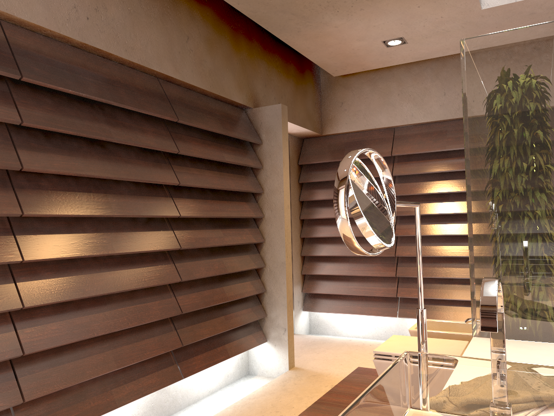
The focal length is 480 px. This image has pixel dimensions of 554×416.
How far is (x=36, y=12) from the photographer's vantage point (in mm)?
2149

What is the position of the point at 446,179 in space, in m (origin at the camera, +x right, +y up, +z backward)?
(1.53, 0.26, -4.34)

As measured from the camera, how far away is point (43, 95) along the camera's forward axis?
7.15 ft

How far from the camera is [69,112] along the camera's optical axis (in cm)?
225

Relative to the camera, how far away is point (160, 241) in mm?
2706

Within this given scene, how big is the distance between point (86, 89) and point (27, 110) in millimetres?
329

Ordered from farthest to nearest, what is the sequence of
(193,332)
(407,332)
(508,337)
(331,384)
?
(407,332)
(331,384)
(193,332)
(508,337)

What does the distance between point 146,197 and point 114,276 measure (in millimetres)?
481

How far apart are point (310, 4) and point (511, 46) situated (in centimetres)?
158

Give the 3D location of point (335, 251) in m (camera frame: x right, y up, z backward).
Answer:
(0.58, -0.44, -4.79)

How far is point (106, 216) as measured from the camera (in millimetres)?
2359

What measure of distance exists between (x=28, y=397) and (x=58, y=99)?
51.5 inches

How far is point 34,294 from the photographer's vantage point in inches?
79.6

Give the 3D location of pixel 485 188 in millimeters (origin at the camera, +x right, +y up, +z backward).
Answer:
(824, 76, -1895)

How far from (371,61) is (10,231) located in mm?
3277

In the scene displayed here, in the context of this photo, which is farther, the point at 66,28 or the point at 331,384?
the point at 331,384

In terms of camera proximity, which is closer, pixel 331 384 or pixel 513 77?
pixel 513 77

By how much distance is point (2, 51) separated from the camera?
6.52ft

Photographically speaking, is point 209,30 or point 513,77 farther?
point 209,30

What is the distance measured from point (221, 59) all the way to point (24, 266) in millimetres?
1999

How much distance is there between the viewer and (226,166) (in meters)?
3.44

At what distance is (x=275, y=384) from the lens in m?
3.25

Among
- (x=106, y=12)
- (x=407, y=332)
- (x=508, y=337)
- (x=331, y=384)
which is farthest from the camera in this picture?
(x=407, y=332)
